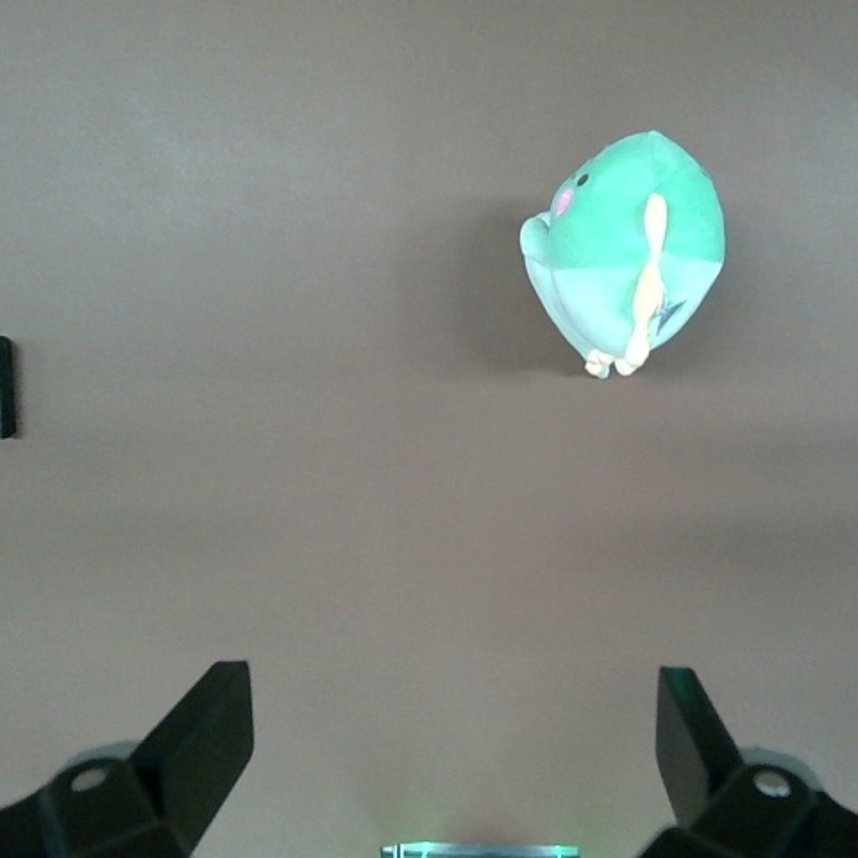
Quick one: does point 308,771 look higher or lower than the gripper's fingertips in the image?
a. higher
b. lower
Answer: b
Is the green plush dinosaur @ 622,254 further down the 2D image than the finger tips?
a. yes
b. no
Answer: b
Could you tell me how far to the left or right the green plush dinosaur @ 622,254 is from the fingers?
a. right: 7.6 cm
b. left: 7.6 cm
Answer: a
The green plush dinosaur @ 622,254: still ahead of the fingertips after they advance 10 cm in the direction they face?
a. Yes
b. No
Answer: a
